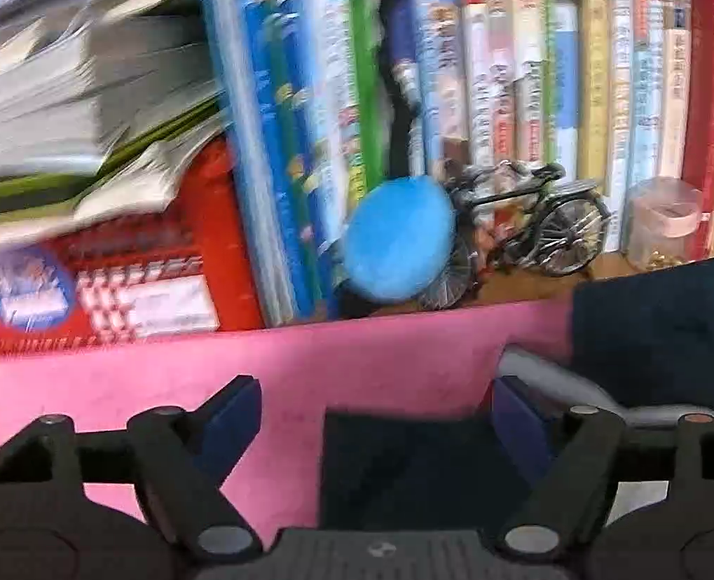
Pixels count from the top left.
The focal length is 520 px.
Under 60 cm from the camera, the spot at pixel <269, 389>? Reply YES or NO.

YES.

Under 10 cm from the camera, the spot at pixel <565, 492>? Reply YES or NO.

YES.

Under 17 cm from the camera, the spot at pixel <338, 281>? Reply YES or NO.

NO.

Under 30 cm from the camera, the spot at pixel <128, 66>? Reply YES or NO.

YES.

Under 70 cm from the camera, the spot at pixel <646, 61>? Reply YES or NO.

YES.

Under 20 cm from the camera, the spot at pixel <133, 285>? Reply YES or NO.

NO.

